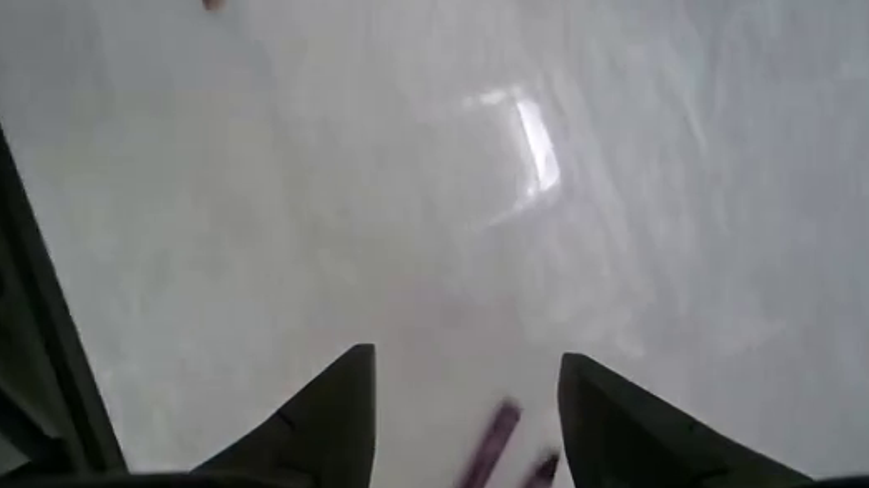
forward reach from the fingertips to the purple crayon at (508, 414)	9 cm.
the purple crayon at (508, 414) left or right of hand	Right.
